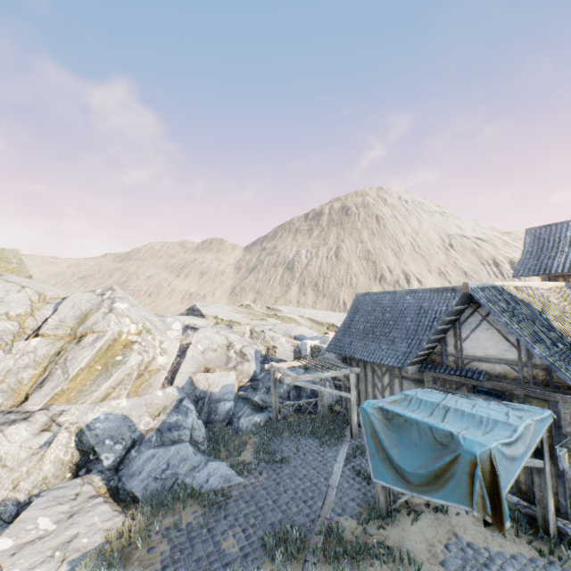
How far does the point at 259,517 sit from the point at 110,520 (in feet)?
13.7

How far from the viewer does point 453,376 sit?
9531 mm

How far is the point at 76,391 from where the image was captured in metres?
12.5

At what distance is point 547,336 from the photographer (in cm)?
812

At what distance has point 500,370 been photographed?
8.53m

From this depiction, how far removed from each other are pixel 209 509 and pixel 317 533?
10.6 ft

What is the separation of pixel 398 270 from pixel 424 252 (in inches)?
473

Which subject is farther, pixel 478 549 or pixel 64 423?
pixel 64 423

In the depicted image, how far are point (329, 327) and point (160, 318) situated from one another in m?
18.9

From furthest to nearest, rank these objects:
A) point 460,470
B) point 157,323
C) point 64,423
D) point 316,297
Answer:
point 316,297 > point 157,323 > point 64,423 > point 460,470

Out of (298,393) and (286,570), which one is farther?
(298,393)

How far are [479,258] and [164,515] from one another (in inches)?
3237

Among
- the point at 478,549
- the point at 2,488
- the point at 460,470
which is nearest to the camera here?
the point at 460,470

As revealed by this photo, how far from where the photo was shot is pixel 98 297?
16.7m

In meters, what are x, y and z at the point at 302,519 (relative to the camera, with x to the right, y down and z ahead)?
(0.46, 6.57, 8.01)

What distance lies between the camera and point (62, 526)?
7.39 meters

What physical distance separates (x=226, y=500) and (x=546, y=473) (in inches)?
344

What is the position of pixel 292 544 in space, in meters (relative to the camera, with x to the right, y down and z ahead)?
(0.16, 6.22, 6.86)

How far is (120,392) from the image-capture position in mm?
13336

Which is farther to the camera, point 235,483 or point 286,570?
point 235,483

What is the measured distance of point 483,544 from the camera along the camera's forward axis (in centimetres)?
696

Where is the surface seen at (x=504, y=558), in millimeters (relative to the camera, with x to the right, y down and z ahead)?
(5050, 6284, 6582)

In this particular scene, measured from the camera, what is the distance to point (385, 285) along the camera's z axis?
6588 centimetres
